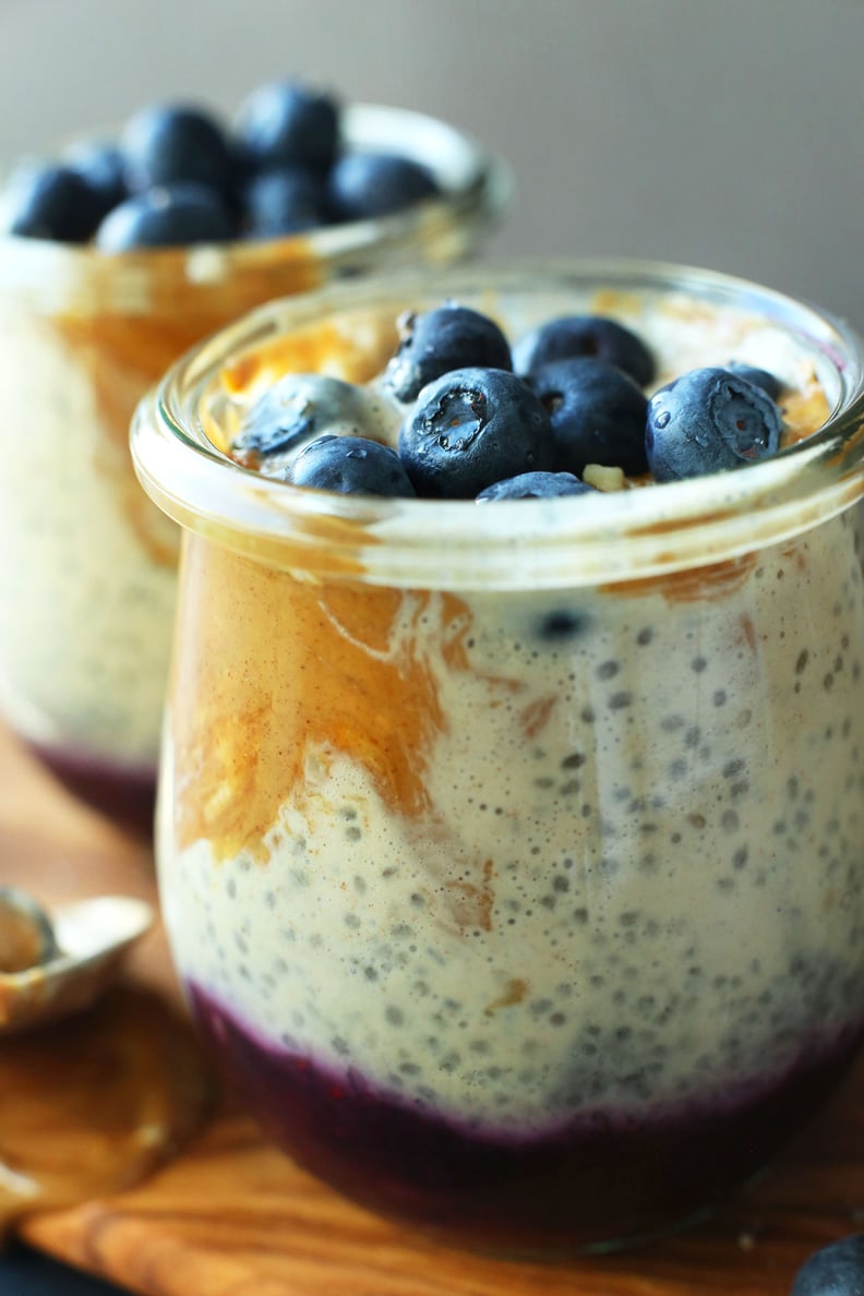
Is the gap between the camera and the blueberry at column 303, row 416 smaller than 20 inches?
Yes.

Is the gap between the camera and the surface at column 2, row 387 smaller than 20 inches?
Yes.

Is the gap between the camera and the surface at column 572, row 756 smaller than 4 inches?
No.

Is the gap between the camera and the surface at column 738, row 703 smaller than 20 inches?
Yes.

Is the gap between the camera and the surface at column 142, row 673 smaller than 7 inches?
No.

